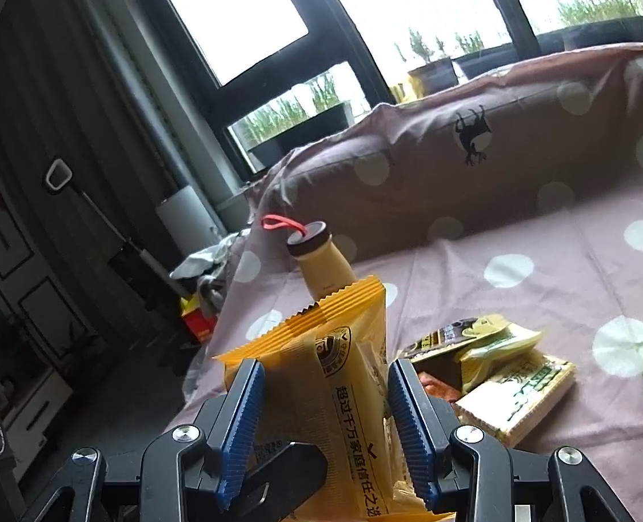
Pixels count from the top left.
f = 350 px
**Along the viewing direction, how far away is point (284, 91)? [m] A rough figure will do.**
about 1.23 metres

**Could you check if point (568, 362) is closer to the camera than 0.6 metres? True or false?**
true

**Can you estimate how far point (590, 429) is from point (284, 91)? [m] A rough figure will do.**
about 1.34 metres

